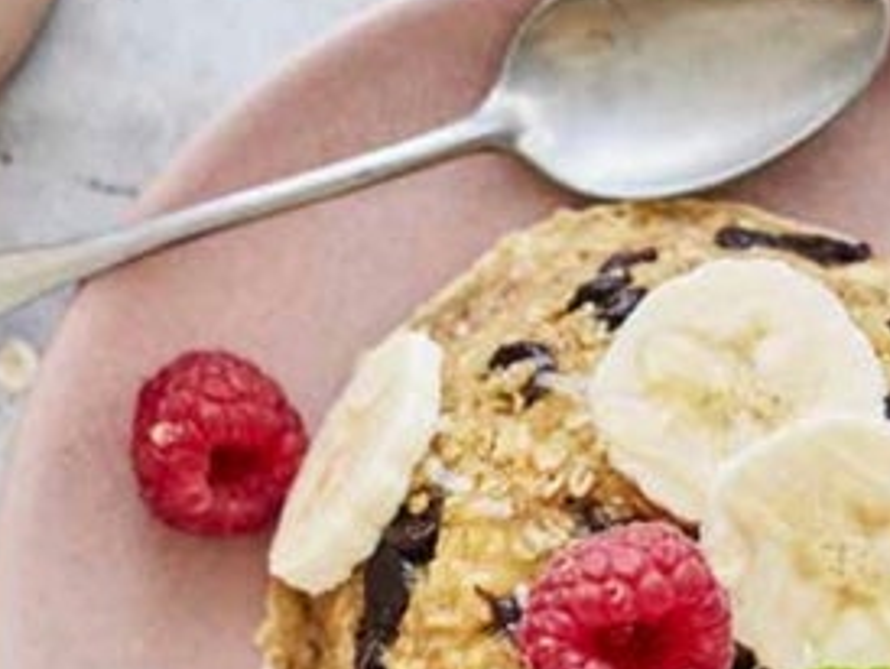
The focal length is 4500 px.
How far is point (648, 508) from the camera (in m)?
0.515
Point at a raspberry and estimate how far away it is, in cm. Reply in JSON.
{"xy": [628, 634], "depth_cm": 49.2}
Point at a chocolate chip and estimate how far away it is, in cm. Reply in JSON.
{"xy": [391, 592], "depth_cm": 52.5}
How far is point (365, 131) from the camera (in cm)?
54.4
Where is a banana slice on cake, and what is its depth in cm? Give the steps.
Position in the image: (725, 375)
Endpoints: (602, 436), (849, 313)
Span in pixels = √((849 - 602)² + (436 - 313)²) = 276 px
Physical span ≈ 3.2 cm
Depth = focal length × physical span / span in pixels = 4500 × 3.2 / 276 = 52.2 cm
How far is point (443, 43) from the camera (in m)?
0.542
